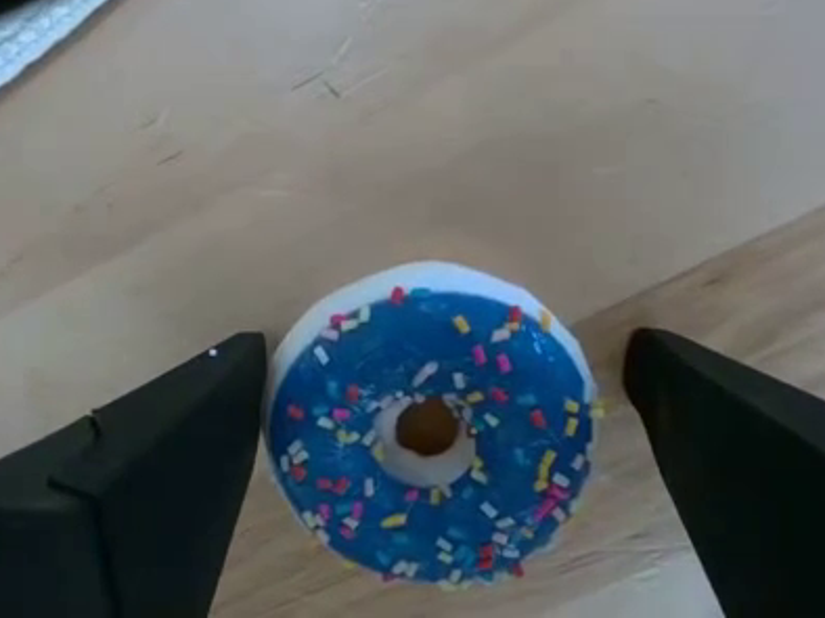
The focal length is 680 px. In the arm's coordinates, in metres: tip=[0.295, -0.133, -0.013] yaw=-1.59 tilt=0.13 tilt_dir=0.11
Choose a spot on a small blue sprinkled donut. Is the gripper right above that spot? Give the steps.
Small blue sprinkled donut: at (430, 411)
Spot straight below the gripper: (459, 366)
Gap right in the picture: about -0.005 m
Gap up in the picture: about -0.002 m
Picture right, in the arm's axes = (cos(yaw), sin(yaw)) = (cos(-1.59), sin(-1.59)) = (-0.019, -1.000)
Picture up, in the arm's axes = (-sin(yaw), cos(yaw)) = (1.000, -0.019)
Move = gap right * picture right + gap up * picture up = -0.005 * (-0.019, -1.000) + (-0.002) * (1.000, -0.019) = (-0.002, 0.005) m
Target = tip + move = (0.295, -0.133) + (-0.002, 0.005) = (0.293, -0.128) m
Length of the move = sqrt((-0.002)^2 + 0.005^2) = 0.005 m
Lined up (within 0.02 m)? 0.005 < 0.02, so yes
